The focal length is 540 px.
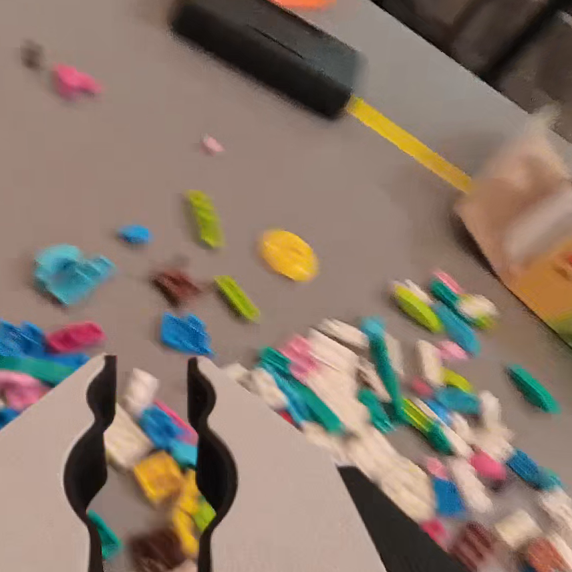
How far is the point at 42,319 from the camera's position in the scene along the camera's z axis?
8.28 inches

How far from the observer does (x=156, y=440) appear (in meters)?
0.20

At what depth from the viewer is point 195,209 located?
290 mm

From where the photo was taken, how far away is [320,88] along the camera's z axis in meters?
0.40

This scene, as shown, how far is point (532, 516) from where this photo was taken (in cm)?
28.6

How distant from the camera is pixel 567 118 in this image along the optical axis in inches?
111.73

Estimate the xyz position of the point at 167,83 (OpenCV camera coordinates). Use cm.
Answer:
(-7.6, -11.8, 35.1)

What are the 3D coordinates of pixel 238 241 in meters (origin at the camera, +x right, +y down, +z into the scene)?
(-0.028, -0.022, 0.300)

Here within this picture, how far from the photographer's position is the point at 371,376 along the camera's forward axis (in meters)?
0.28

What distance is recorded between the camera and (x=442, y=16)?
285.6cm

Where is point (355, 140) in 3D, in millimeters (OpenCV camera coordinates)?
(38, -92, 418)

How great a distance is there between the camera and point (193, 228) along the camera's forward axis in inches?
11.34
